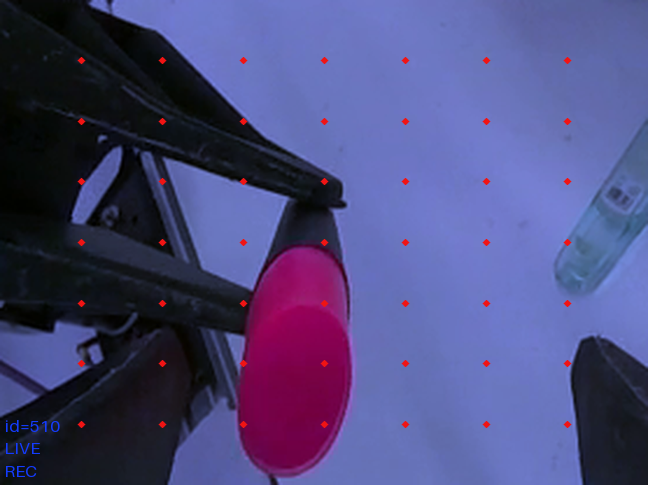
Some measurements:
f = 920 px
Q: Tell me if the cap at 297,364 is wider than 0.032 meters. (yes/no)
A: no
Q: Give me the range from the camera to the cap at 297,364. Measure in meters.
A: 0.126 meters
